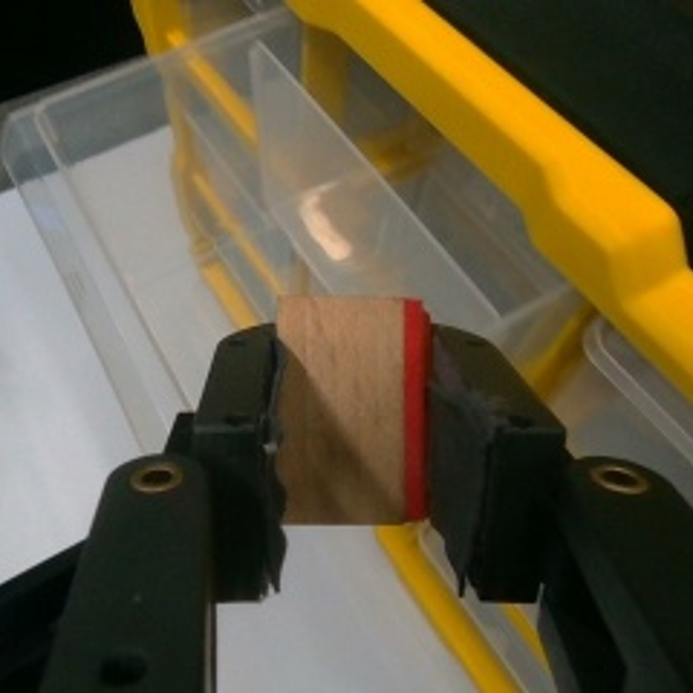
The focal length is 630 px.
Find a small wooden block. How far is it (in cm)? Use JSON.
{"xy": [350, 339], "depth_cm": 9.7}
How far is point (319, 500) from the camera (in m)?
0.097
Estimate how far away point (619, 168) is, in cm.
12.4
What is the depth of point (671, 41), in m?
0.142
